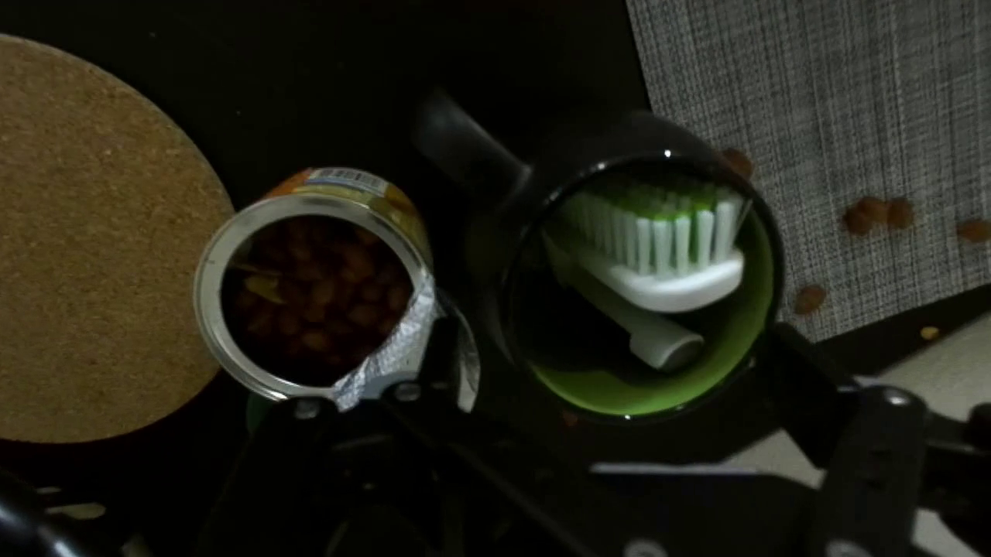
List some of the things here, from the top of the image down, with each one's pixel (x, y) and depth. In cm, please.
1. gray woven placemat: [833, 104]; 26.6 cm
2. open tin can: [365, 199]; 20.6 cm
3. round cork mat: [109, 210]; 24.0 cm
4. brown bean: [876, 210]; 28.2 cm
5. brown bean: [900, 213]; 28.3 cm
6. brown bean: [857, 223]; 28.4 cm
7. brown bean: [358, 261]; 22.7 cm
8. brown bean: [290, 291]; 22.8 cm
9. brown bean: [322, 292]; 23.0 cm
10. brown bean: [369, 292]; 23.2 cm
11. black and green mug: [510, 294]; 17.0 cm
12. brown bean: [399, 295]; 23.2 cm
13. brown bean: [810, 299]; 29.8 cm
14. brown bean: [313, 313]; 23.3 cm
15. brown bean: [364, 315]; 23.5 cm
16. brown bean: [289, 320]; 23.2 cm
17. brown bean: [317, 340]; 23.5 cm

